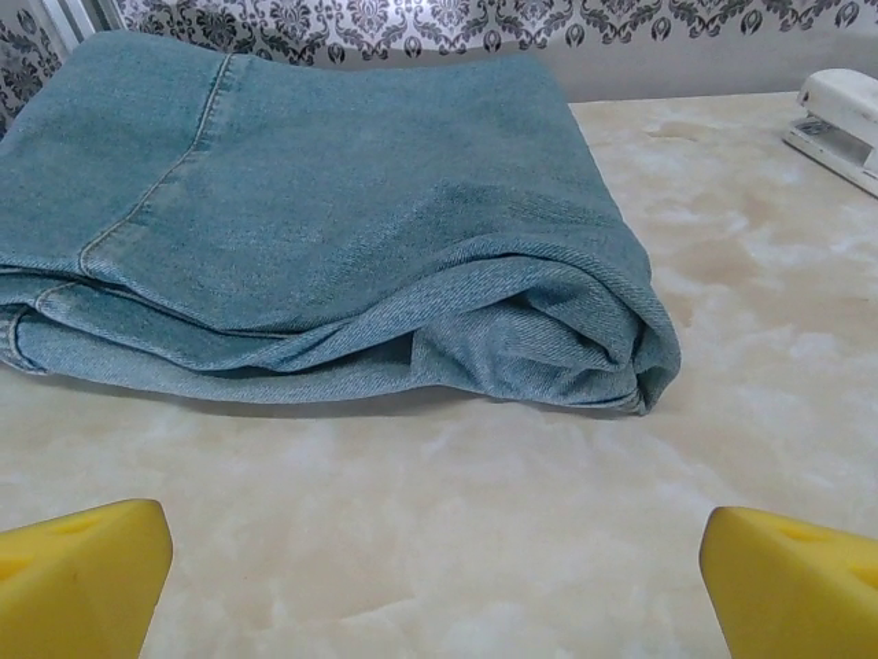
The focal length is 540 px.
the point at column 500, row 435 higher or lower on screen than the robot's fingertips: higher
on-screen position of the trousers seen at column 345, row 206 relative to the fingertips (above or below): above
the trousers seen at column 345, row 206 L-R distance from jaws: 4 centimetres left
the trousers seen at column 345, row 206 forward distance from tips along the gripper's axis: 19 centimetres
